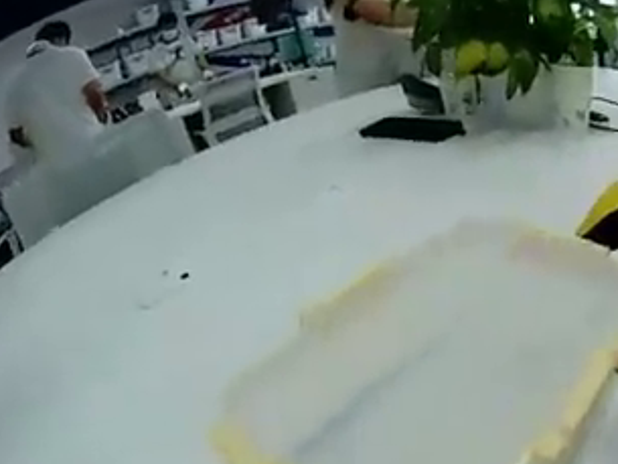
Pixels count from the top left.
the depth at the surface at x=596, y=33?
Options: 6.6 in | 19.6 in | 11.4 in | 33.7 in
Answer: 19.6 in
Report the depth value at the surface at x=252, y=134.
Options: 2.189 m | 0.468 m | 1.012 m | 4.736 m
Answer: 1.012 m
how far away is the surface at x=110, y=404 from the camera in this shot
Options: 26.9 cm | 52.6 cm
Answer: 26.9 cm
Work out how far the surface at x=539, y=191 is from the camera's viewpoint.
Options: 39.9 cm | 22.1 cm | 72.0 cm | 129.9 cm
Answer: 39.9 cm
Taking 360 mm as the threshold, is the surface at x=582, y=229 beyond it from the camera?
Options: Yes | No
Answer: No
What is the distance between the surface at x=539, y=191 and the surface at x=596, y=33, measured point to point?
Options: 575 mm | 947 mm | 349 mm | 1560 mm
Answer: 349 mm
